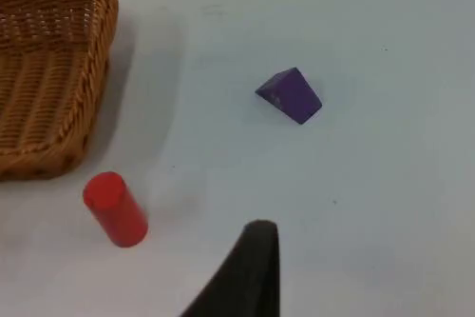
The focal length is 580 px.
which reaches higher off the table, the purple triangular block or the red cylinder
The one that's taller is the red cylinder.
